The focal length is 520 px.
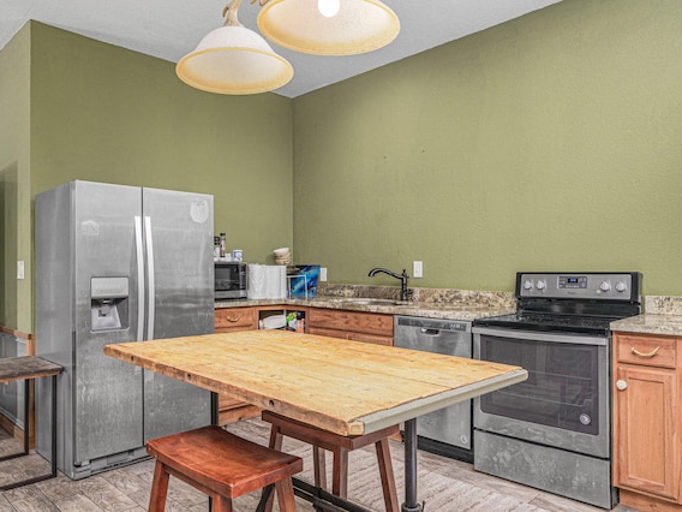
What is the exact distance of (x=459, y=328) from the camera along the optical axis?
10.0 feet

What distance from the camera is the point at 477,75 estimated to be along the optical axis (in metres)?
3.70

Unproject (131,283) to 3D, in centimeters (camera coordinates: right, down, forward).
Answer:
(-129, 17, 321)

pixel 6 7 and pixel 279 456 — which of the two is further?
pixel 6 7

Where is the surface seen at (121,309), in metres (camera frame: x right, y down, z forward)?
(-1.35, 0.33, 3.20)

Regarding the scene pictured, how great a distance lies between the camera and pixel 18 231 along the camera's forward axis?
3656 millimetres

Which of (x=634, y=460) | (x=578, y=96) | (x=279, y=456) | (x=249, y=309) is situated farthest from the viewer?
(x=249, y=309)

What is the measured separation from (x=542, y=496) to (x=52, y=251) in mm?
3131

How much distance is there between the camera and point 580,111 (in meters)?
3.19

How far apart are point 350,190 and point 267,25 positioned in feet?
9.37

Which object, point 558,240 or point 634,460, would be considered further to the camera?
point 558,240

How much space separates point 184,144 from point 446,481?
3.25m

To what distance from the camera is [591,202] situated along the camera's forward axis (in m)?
3.14

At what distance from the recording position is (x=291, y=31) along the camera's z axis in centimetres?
184

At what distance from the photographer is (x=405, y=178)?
418cm

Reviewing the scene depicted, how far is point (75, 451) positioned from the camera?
2.95 meters

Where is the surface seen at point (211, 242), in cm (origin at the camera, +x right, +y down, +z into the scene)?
(-91, -10, 364)

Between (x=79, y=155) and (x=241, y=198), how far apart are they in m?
1.42

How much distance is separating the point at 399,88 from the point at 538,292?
2.01 meters

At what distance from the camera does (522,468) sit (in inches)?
109

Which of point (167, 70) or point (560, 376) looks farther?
point (167, 70)

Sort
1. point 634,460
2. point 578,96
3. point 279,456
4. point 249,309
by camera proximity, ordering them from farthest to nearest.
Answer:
point 249,309 > point 578,96 > point 634,460 > point 279,456

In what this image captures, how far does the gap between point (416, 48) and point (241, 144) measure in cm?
177
